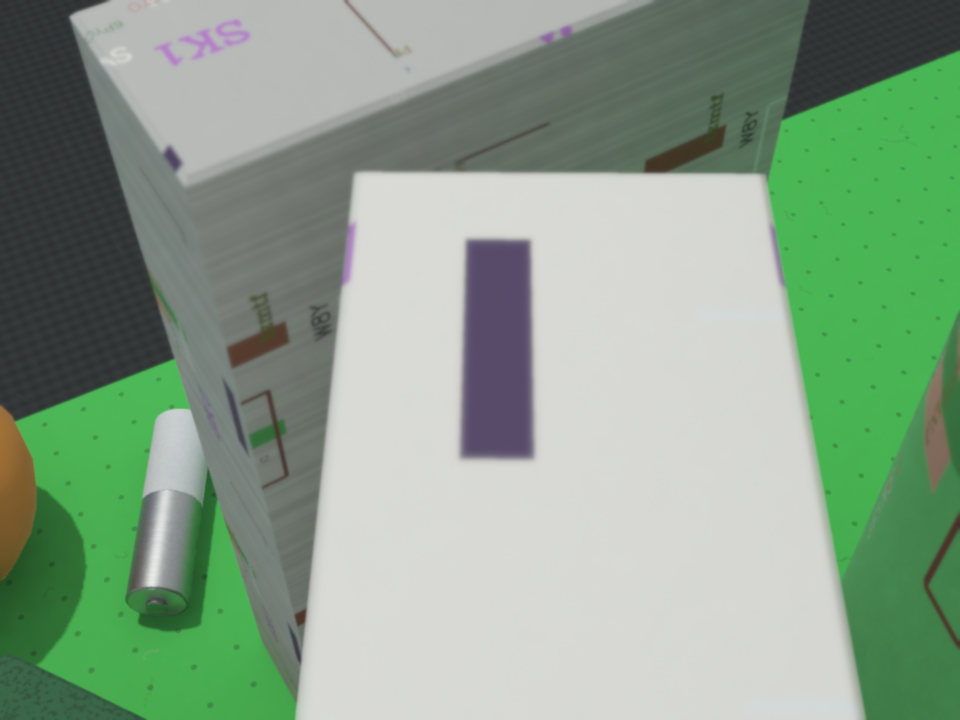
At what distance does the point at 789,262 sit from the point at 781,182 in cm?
3.3

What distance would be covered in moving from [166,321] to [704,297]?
0.361 feet

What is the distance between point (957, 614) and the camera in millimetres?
162

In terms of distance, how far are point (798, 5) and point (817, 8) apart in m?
1.628

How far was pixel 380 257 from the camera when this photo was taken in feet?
0.389

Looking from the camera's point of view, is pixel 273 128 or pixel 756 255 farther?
pixel 273 128

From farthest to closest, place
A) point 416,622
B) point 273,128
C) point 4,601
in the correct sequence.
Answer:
point 4,601
point 273,128
point 416,622

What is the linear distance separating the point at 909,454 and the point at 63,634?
200 millimetres

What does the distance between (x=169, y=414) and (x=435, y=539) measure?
0.228 metres

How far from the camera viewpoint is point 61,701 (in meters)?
0.247

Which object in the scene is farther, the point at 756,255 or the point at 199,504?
the point at 199,504

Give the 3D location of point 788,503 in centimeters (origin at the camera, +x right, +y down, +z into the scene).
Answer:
(2.4, 1.1, 10.1)

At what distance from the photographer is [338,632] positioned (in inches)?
3.73

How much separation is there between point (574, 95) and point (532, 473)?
75 millimetres

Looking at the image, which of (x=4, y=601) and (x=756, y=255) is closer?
(x=756, y=255)

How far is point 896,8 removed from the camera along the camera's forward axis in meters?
1.696

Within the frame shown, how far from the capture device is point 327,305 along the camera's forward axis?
6.53 inches

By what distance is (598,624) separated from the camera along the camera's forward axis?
3.74 inches

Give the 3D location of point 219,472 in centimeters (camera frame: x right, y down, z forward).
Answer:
(-4.6, 2.0, 22.4)

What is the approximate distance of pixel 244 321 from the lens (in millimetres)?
159

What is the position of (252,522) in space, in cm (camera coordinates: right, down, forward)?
(-3.8, 2.7, 21.3)

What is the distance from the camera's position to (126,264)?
141.5 centimetres

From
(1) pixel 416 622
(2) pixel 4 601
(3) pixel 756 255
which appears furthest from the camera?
(2) pixel 4 601
